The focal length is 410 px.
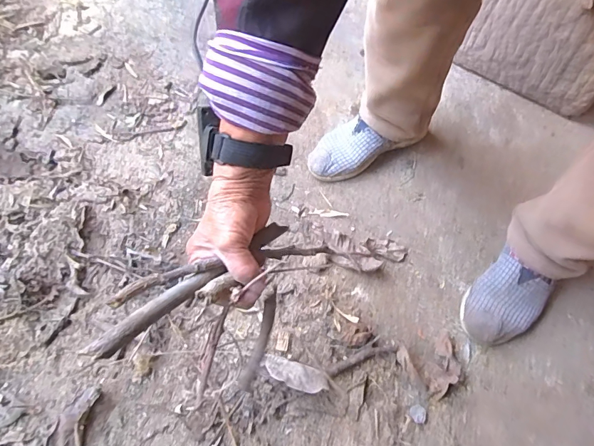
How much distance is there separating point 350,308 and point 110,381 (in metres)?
0.337

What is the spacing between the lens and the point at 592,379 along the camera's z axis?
1.808 feet

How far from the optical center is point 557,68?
2.438ft

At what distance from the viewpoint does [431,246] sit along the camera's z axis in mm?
654

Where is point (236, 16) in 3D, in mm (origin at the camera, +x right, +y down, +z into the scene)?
(-47, -162, 320)

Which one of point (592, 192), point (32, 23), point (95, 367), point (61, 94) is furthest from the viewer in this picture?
point (32, 23)

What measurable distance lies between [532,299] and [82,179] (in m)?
0.711

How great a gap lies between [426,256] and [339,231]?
144 millimetres

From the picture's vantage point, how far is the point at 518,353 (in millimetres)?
567

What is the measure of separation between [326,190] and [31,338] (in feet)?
1.563

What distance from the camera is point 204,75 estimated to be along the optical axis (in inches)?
13.95

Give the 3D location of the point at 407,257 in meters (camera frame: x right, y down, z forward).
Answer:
(0.175, 0.054, 0.643)

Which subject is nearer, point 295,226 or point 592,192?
point 592,192

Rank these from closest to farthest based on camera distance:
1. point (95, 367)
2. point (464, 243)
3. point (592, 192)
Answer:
point (592, 192)
point (95, 367)
point (464, 243)

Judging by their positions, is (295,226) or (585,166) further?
(295,226)

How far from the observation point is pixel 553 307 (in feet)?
1.991

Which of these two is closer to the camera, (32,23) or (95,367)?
(95,367)

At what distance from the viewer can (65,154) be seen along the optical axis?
69.9 centimetres

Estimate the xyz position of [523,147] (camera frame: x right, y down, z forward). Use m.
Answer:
(0.416, -0.140, 0.751)

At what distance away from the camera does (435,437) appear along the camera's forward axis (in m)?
0.505

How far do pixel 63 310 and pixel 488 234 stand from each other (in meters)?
0.651

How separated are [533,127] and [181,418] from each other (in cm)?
78.4

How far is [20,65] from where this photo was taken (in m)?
0.817
